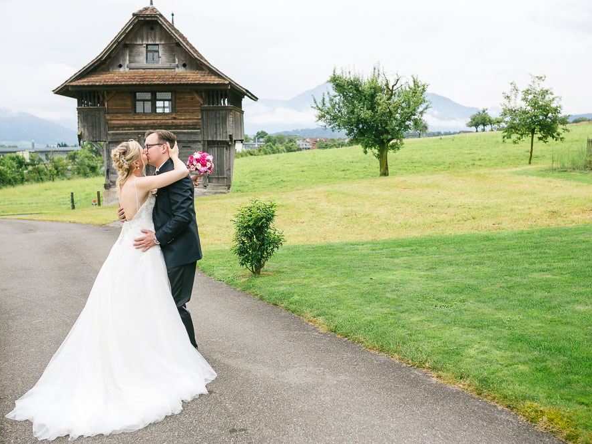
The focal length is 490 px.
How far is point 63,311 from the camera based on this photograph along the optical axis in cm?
895

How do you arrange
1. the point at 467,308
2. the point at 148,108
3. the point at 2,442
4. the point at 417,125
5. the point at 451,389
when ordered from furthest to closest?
the point at 417,125
the point at 148,108
the point at 467,308
the point at 451,389
the point at 2,442

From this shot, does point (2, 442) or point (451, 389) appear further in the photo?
point (451, 389)

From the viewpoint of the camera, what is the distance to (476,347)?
21.4 feet

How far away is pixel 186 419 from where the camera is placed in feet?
16.0

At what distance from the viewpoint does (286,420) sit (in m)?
4.76

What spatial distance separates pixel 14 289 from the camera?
35.4 ft

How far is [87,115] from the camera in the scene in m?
34.7

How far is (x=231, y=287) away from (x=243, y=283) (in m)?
0.29

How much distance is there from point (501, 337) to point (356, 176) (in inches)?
1696

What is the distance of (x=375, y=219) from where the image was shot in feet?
79.9

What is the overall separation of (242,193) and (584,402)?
116ft

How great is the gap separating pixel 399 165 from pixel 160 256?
50810 mm

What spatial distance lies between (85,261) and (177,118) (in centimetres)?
2189

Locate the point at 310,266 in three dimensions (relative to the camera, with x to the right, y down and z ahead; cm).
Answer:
(38, 117, 1294)

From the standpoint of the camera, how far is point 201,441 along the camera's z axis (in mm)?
4427

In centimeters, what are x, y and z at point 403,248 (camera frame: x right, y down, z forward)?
(337, 84, 1555)

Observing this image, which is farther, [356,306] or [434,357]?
[356,306]

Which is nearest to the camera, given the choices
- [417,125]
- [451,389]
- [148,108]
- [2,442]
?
[2,442]

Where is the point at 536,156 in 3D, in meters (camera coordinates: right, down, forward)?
(26.04, -7.07, 53.51)

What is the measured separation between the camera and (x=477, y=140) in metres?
72.6

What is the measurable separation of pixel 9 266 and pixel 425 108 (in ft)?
113

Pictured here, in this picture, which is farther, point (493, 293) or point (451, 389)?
point (493, 293)
